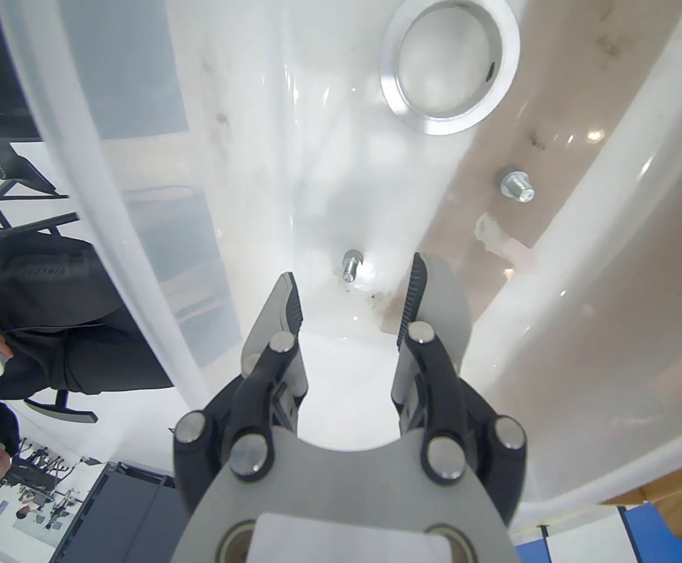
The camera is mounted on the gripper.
Prompt: Determine whether the surface at (x=85, y=486) is positioned farther from the camera than the hex-head bolt at pixel (x=517, y=184). Write 1 for yes and 0 for no.
Response: 1

Prompt: What distance is there between the surface at (x=467, y=523) and the smaller bolt at pixel (x=351, y=265)? (in inches) Round it. Write numbers in words.
Response: five inches

Prompt: Camera distance of the smaller bolt at pixel (x=351, y=265)? (in inches) Round it. Write numbers in words.
Response: seven inches

Prompt: Could you check if the surface at (x=251, y=417) is closer to the camera than 1 inch? Write 1 for yes and 0 for no.
Response: 0

Prompt: how far apart the hex-head bolt at pixel (x=517, y=184) and the surface at (x=426, y=379)
(in inches) Round it. Write numbers in words.
Response: four inches

Prompt: Report the depth value at the surface at (x=218, y=48). (in inches) Round it. Write numbers in words.
Response: four inches

Prompt: So how far away from us is the surface at (x=426, y=379) in this picture? (in inches) Round it. Write numbers in words.
Response: three inches

